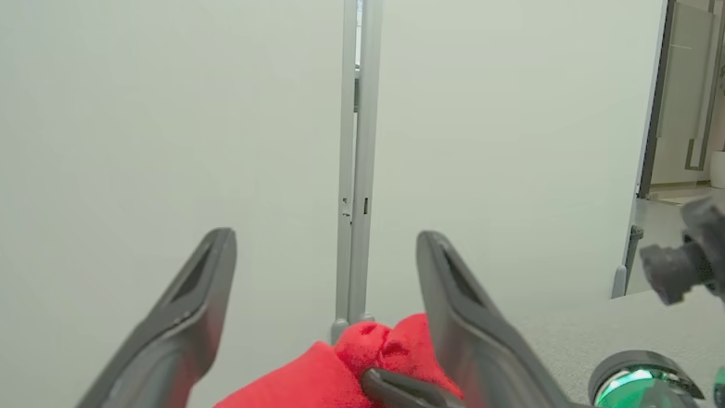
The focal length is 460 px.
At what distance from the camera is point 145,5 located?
2.149ft

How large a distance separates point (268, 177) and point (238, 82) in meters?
0.172

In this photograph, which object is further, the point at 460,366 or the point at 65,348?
the point at 65,348

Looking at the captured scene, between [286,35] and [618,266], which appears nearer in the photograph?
[286,35]

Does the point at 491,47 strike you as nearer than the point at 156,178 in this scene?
No

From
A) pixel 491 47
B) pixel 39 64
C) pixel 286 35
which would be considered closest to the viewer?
pixel 39 64

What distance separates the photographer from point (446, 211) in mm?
1062

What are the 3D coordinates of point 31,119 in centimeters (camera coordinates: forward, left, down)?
(59.7, 47.0, -12.3)

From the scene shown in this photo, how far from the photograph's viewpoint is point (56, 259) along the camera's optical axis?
2.104 feet

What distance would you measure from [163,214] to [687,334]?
2.634ft

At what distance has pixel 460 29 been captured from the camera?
99.3 cm

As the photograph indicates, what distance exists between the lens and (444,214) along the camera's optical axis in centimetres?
106.0

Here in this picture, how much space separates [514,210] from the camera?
118.2cm

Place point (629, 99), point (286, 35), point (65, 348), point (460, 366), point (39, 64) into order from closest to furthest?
point (460, 366) → point (39, 64) → point (65, 348) → point (286, 35) → point (629, 99)

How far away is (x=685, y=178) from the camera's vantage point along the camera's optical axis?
4.335 metres

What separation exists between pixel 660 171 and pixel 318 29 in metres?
4.344

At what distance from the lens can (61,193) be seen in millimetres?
633

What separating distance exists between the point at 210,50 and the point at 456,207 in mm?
636

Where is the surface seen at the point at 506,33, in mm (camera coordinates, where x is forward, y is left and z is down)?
(1068, -324, -384)

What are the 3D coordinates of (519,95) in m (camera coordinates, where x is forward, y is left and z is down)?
(1.122, -0.371, -0.256)

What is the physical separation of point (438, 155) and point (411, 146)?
7.7 cm

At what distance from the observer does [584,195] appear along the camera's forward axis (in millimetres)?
1327

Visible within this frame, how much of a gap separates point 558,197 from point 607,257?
1.115ft
